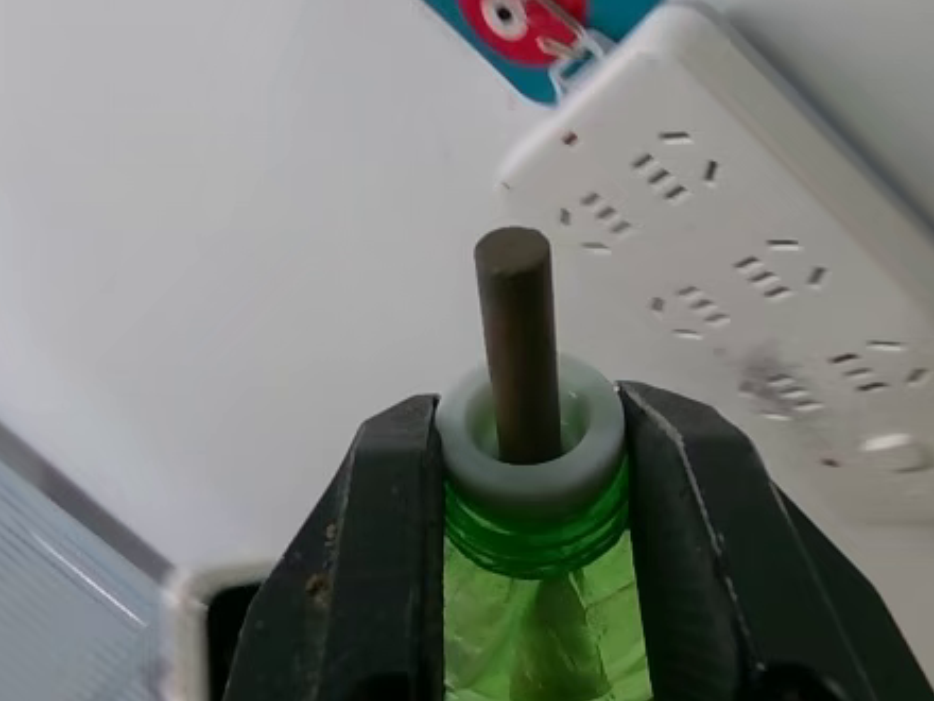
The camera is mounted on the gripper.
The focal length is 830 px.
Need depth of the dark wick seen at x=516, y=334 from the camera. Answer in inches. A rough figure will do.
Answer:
The dark wick seen at x=516, y=334 is at a depth of 3 inches.
